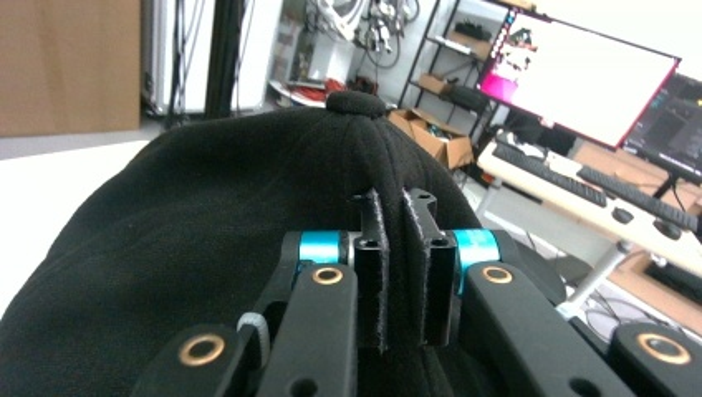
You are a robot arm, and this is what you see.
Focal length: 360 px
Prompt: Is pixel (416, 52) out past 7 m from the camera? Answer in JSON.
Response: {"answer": false}

